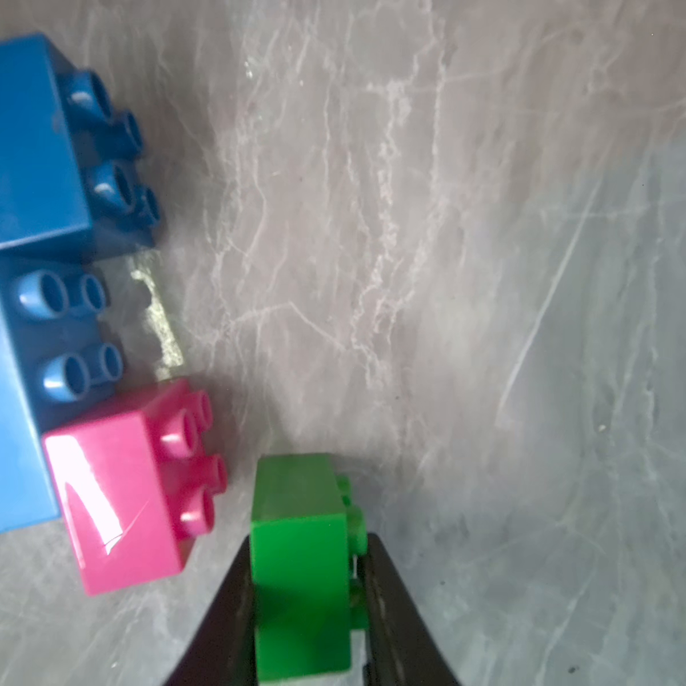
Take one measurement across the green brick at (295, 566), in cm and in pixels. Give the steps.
Real span ≈ 2.0 cm
Edges: (251, 568), (350, 565)
Apparent span = √((350 − 251)² + (568 − 565)²) = 99 px
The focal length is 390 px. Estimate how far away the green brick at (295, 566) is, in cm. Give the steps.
Distance = focal length × real span / apparent span = 390 × 2.0 / 99 = 7.9 cm
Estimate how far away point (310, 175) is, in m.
0.101
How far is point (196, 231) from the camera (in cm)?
10.1
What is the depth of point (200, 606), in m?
0.110
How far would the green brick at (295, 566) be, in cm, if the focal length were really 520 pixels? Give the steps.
Distance = focal length × real span / apparent span = 520 × 2.0 / 99 = 10.5 cm
